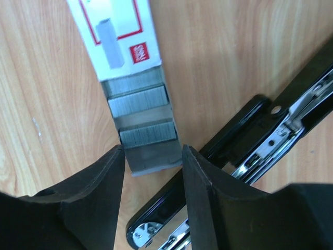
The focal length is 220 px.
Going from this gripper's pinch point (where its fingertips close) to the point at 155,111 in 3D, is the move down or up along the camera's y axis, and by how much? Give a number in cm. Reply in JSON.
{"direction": "up", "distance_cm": 2.6}

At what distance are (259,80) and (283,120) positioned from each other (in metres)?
0.033

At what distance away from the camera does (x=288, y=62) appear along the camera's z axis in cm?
15.0

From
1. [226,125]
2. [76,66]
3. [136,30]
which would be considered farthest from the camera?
[226,125]

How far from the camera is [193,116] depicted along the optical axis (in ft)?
0.510

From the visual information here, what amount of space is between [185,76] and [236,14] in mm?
48

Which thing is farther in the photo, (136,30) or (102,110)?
(102,110)

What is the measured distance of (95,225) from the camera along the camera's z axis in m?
0.077

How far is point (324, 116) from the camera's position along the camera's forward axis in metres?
0.137

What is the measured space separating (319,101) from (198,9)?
89 mm

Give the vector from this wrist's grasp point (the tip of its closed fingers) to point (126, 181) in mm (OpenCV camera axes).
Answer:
(-15, 25, 18)

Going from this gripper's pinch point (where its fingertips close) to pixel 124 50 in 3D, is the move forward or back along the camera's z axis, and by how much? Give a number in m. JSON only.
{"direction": "back", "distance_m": 0.029}

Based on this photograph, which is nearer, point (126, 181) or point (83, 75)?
point (83, 75)

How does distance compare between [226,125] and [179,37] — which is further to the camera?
[226,125]

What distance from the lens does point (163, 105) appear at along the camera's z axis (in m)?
0.140

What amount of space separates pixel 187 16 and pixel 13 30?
10.5cm

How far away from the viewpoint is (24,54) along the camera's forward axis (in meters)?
0.131

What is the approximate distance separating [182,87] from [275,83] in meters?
0.064

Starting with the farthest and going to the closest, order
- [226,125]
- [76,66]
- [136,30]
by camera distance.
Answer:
[226,125] → [76,66] → [136,30]

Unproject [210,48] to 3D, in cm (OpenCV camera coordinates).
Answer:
(2.8, -4.8, 14.2)

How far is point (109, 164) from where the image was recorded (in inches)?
4.15

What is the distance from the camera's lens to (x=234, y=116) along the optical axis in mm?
158

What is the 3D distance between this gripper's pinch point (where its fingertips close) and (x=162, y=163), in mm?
15

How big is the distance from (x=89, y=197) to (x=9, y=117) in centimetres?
11.1

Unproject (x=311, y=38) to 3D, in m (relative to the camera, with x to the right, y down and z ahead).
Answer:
(0.092, -0.055, 0.147)

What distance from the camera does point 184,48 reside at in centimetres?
14.0

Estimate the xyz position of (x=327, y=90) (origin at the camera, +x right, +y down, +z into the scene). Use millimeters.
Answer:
(92, -20, 132)
